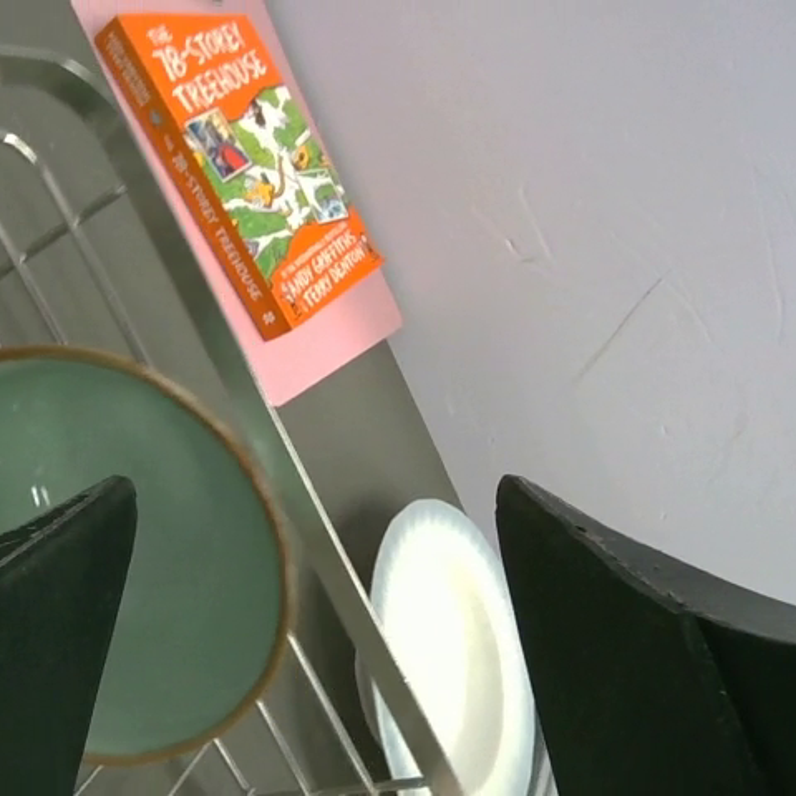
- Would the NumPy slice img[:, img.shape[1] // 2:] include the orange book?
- no
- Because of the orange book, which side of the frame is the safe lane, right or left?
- right
